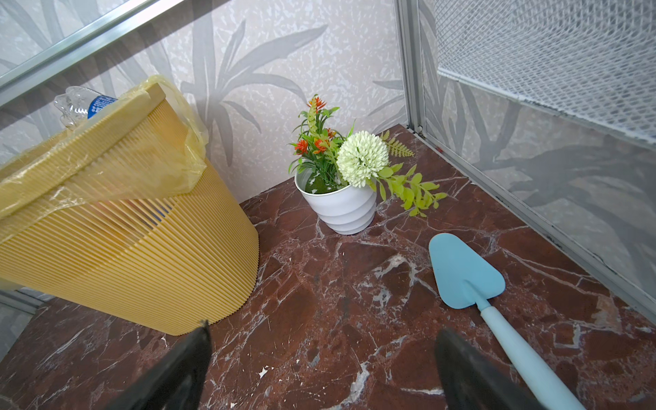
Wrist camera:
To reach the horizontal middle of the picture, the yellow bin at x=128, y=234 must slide right.
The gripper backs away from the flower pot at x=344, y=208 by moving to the left.
